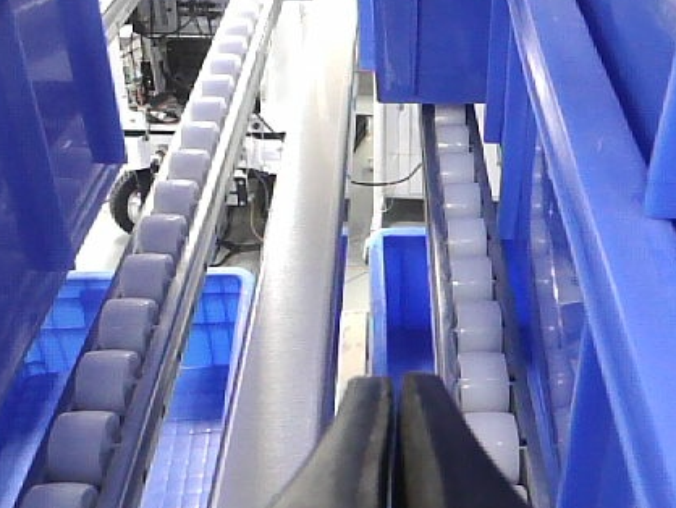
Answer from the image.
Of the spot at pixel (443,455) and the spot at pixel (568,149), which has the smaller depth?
the spot at pixel (443,455)
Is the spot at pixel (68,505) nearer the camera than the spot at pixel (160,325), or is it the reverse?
the spot at pixel (68,505)
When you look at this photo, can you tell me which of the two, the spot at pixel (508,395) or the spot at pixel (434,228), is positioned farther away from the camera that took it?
the spot at pixel (434,228)
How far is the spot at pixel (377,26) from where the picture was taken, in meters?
approximately 0.502 metres
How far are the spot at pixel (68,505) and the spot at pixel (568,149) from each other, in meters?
approximately 0.227 metres
